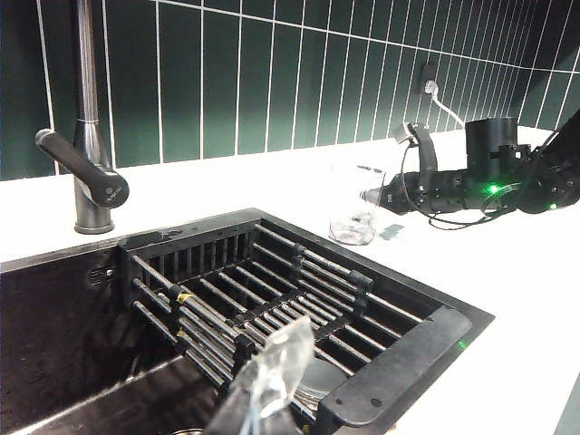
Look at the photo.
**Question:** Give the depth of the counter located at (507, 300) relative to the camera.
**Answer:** 48.6 cm

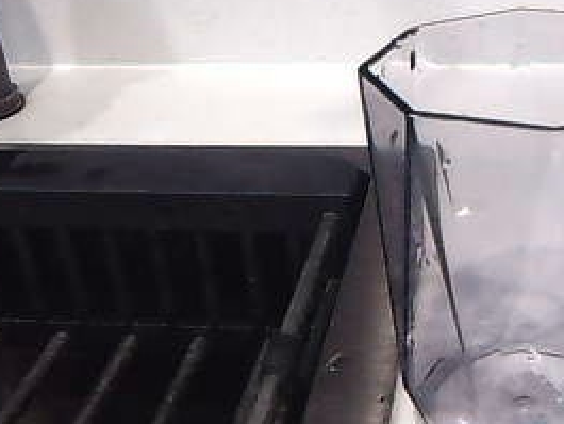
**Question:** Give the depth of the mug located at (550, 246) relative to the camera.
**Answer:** 20.7 cm

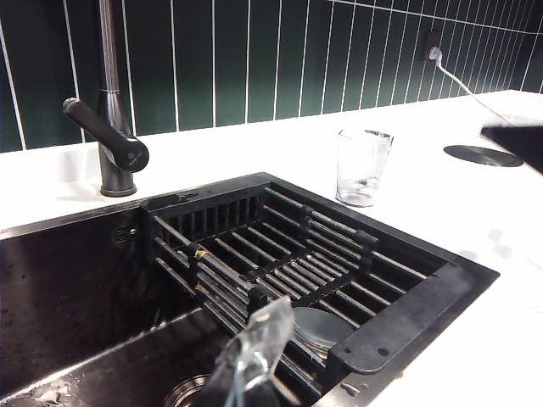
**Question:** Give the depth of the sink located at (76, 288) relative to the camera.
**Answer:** 48.2 cm

